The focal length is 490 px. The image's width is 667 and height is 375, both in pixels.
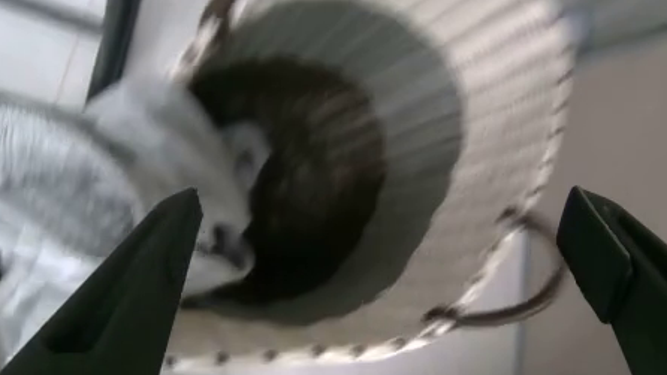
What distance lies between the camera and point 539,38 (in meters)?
0.553

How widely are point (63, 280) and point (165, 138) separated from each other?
0.104m

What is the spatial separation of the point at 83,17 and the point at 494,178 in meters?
0.607

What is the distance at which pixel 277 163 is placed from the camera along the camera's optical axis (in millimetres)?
813

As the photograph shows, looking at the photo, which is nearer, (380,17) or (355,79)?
(380,17)

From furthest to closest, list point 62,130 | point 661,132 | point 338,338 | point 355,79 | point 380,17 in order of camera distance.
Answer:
point 661,132 > point 355,79 > point 380,17 > point 338,338 > point 62,130

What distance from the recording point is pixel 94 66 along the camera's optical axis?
70.5 cm

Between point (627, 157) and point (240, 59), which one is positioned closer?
point (240, 59)

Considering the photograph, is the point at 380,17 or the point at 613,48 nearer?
the point at 380,17

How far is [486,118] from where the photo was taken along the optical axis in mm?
611

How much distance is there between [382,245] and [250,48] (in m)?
0.308

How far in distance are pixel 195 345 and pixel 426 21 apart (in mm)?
457

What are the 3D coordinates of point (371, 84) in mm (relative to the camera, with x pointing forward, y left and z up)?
(734, -57, 153)

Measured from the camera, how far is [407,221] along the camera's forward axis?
63.5 centimetres

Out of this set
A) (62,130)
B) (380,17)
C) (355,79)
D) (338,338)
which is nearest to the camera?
(62,130)

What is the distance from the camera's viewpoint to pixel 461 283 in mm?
439

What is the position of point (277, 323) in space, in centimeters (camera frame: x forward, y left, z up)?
(47.3, 5.5, -13.4)

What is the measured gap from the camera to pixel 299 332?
41.8cm

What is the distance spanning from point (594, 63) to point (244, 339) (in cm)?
101.9

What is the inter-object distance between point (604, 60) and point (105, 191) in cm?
108.6

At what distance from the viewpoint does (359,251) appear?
69.3 centimetres

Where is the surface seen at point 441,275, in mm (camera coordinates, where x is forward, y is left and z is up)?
(473, -107, -87)

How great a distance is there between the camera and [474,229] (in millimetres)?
498
